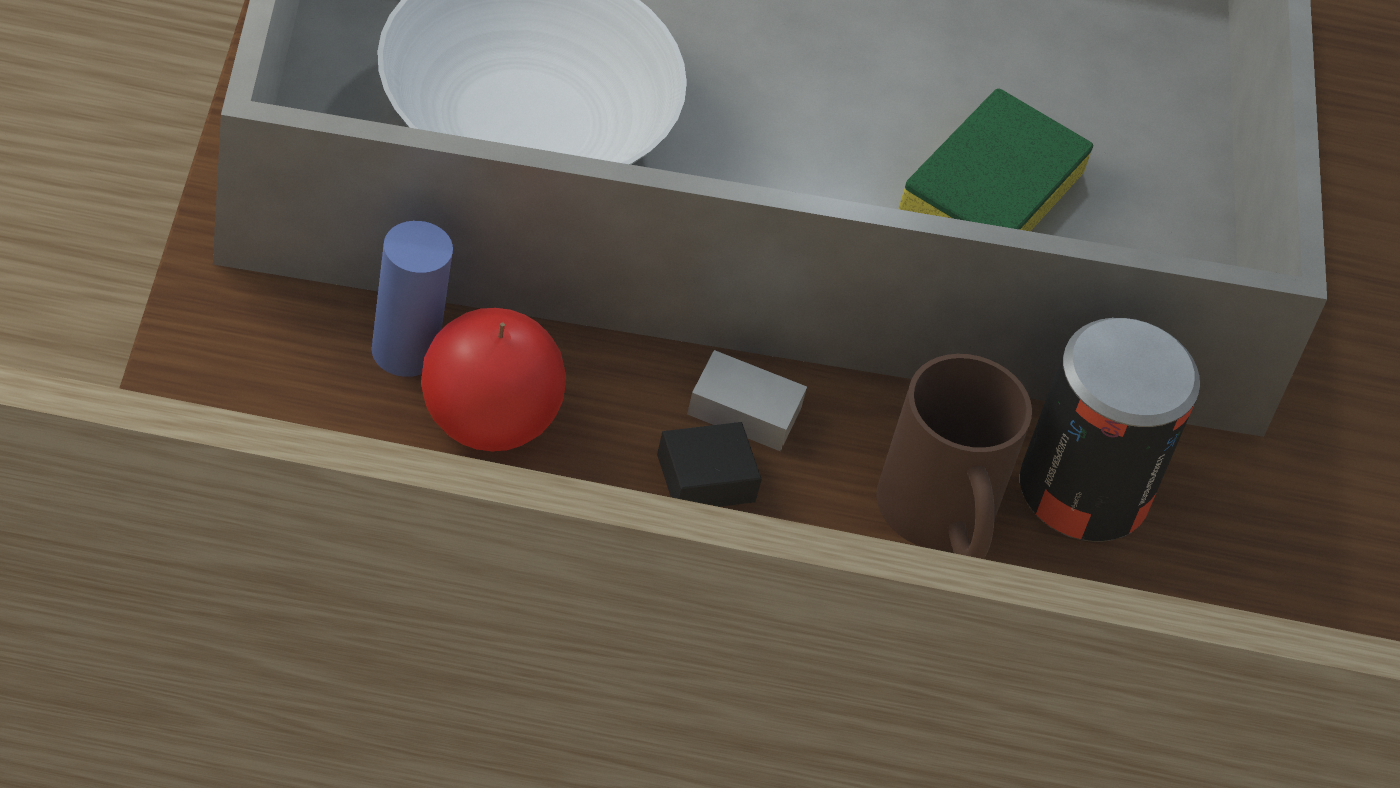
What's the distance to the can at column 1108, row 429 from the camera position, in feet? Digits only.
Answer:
5.5
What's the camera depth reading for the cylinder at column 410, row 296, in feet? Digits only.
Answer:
5.6
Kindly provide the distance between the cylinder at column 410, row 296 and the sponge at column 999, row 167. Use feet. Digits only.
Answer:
1.3
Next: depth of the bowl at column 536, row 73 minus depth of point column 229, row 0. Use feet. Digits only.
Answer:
-3.5
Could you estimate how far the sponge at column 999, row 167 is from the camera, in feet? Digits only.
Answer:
6.2
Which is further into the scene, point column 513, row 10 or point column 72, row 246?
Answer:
point column 72, row 246
